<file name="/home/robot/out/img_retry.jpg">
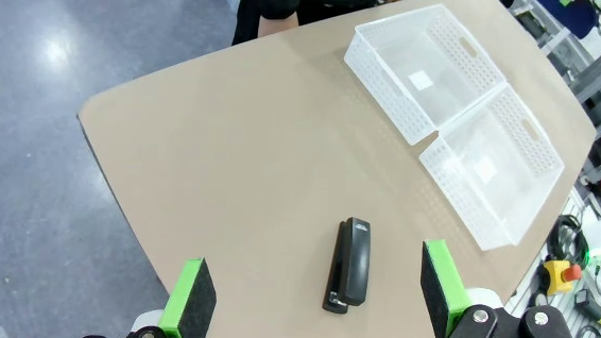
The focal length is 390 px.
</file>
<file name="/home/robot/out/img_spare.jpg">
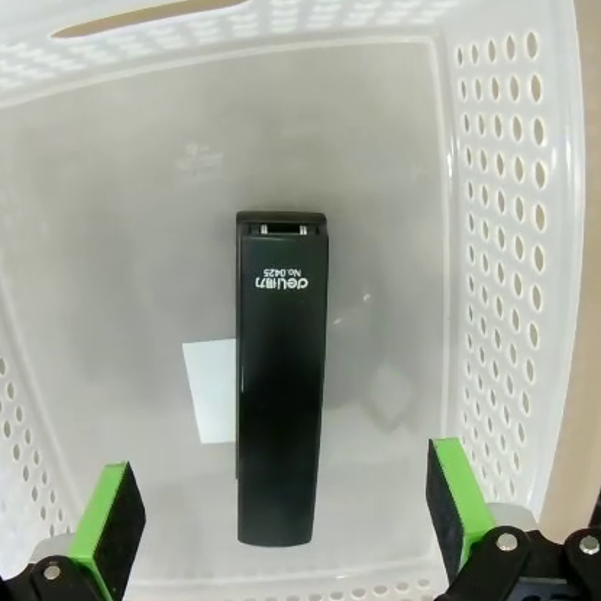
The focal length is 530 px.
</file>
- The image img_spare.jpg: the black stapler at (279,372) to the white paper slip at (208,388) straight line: 2.4 in
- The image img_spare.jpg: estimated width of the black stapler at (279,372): 1.1 in
